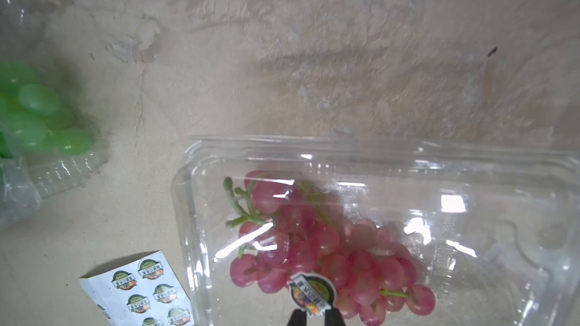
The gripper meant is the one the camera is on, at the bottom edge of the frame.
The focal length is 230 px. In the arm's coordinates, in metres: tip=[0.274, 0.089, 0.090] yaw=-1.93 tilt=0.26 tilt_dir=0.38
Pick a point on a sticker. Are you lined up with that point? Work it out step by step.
Sticker: pixel (312, 294)
Spot straight below the gripper: (321, 307)
Offset right in the image ≈ -0.005 m
Offset up in the image ≈ 0.007 m
Image right, in the arm's axes = (cos(yaw), sin(yaw)) = (cos(-1.93), sin(-1.93)) = (-0.352, -0.936)
Image up, in the arm's axes = (-sin(yaw), cos(yaw)) = (0.936, -0.352)
Move = offset right * image right + offset up * image up = -0.005 * (-0.352, -0.936) + 0.007 * (0.936, -0.352) = (0.008, 0.002) m
Target = tip + move = (0.274, 0.089) + (0.008, 0.002) = (0.282, 0.091) m
Distance to move = sqrt(0.008^2 + 0.002^2) = 0.008 m
Lined up (within 0.02 m)? 0.008 < 0.02, so yes
